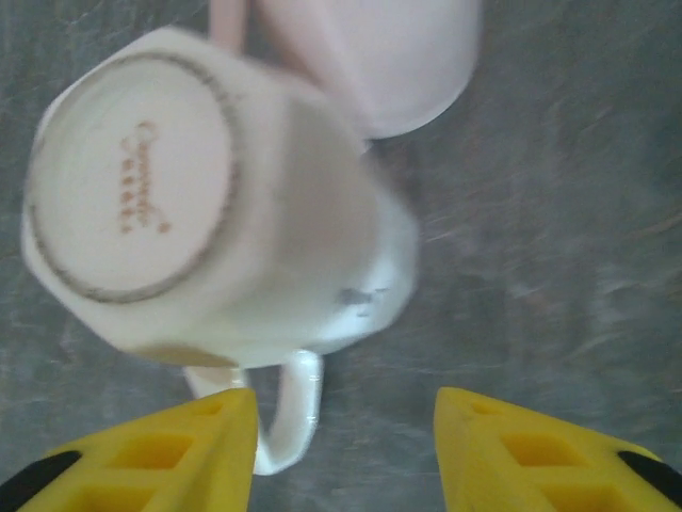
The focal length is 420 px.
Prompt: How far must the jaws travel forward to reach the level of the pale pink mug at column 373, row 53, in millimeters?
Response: 74

